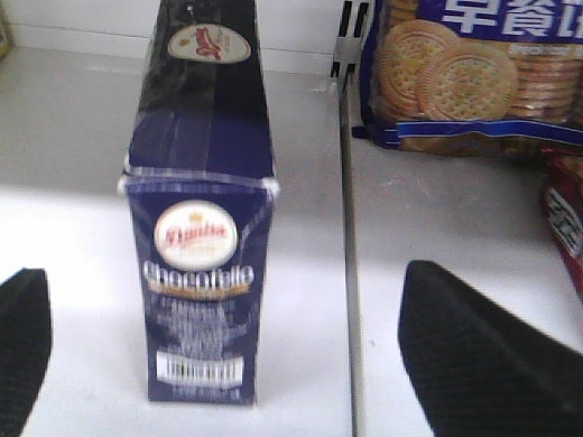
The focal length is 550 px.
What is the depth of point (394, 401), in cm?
22.4
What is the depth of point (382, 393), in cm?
22.6
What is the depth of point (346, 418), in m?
0.223
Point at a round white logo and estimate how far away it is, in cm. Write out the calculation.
Pixel: (195, 232)
Endpoints: (154, 235), (237, 235)
Apparent span = 237 − 154 = 83 px
True span ≈ 2.4 cm
Distance = focal length × true span ÷ apparent span = 550 × 2.4 ÷ 83 = 15.9 cm
